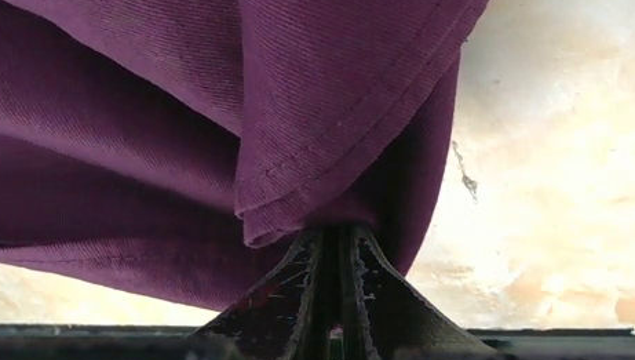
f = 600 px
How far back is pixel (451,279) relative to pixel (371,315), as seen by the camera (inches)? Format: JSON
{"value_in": 5.3}
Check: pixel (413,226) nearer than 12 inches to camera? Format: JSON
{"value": true}
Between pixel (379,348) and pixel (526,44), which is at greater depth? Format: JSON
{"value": "pixel (526,44)"}
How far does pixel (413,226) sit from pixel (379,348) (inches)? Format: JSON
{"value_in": 3.0}
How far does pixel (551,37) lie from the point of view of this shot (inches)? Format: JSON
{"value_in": 5.2}
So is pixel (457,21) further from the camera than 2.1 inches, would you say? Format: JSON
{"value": true}
